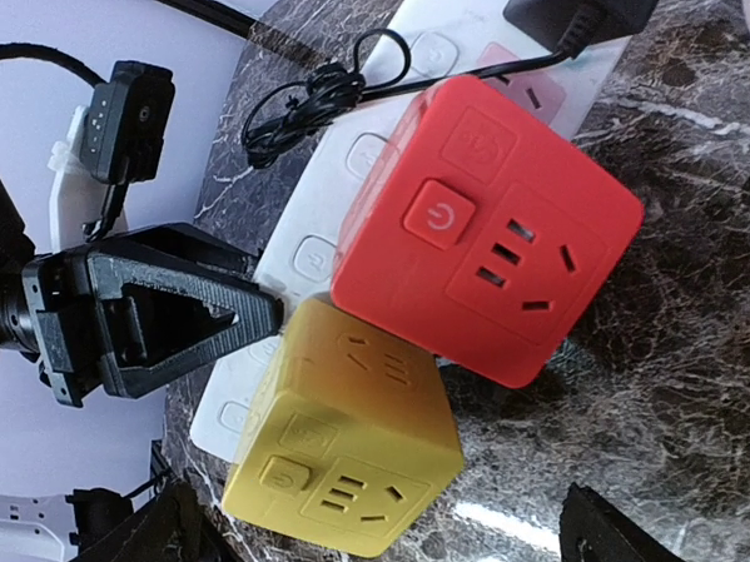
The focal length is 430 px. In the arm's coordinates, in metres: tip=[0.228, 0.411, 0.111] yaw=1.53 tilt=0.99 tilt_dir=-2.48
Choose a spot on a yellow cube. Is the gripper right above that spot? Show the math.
Yellow cube: pixel (344, 429)
Going straight down, the gripper lands at: (558, 465)
Gap right in the picture ≈ -0.012 m
Gap up in the picture ≈ 0.022 m
Picture right, in the arm's axes = (cos(yaw), sin(yaw)) = (cos(1.53), sin(1.53)) = (0.041, 0.999)
Picture up, in the arm's axes = (-sin(yaw), cos(yaw)) = (-0.999, 0.041)
Move = gap right * picture right + gap up * picture up = -0.012 * (0.041, 0.999) + 0.022 * (-0.999, 0.041) = (-0.022, -0.011) m
Goal = tip + move = (0.228, 0.411) + (-0.022, -0.011) = (0.206, 0.400) m
Distance to move = sqrt((-0.022)^2 + (-0.011)^2) = 0.025 m
Lined up (within 0.02 m)? 0.025 >= 0.02, so no
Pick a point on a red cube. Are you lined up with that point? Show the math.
Red cube: pixel (488, 274)
Going straight down, the gripper lands at: (558, 465)
Gap right in the picture ≈ 0.024 m (as if seen from straight overhead; perspective puts the point's pixel left of the landing spot)
Gap up in the picture ≈ 0.057 m
Picture right, in the arm's axes = (cos(yaw), sin(yaw)) = (cos(1.53), sin(1.53)) = (0.041, 0.999)
Picture up, in the arm's axes = (-sin(yaw), cos(yaw)) = (-0.999, 0.041)
Move = gap right * picture right + gap up * picture up = 0.024 * (0.041, 0.999) + 0.057 * (-0.999, 0.041) = (-0.056, 0.026) m
Goal = tip + move = (0.228, 0.411) + (-0.056, 0.026) = (0.172, 0.437) m
Distance to move = sqrt((-0.056)^2 + 0.026^2) = 0.062 m
Lined up (within 0.02 m)? 0.062 >= 0.02, so no
